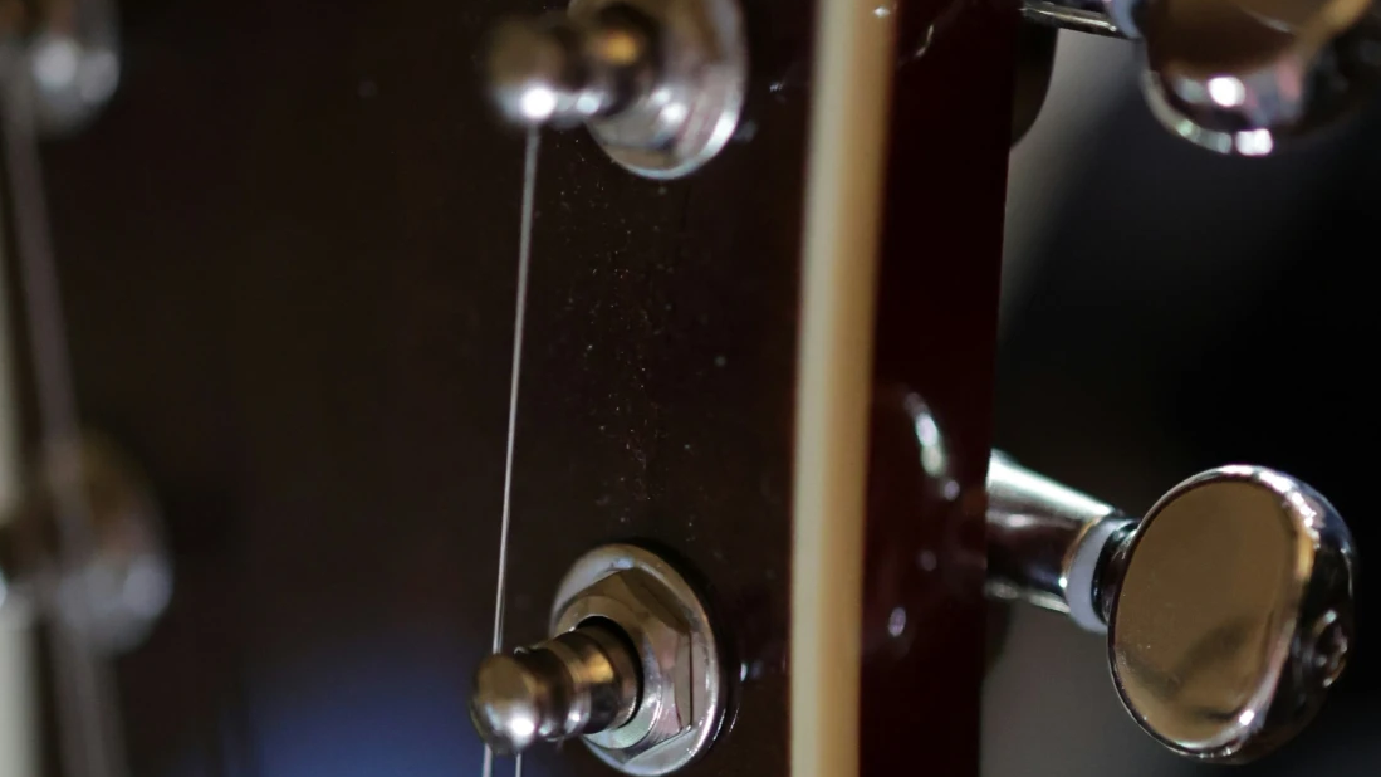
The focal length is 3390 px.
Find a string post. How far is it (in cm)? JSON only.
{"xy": [631, 57], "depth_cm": 21.6}
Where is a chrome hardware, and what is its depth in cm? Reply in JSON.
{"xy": [1235, 4], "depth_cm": 20.1}
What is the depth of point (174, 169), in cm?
26.9
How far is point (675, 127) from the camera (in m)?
0.22
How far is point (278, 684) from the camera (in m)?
0.27
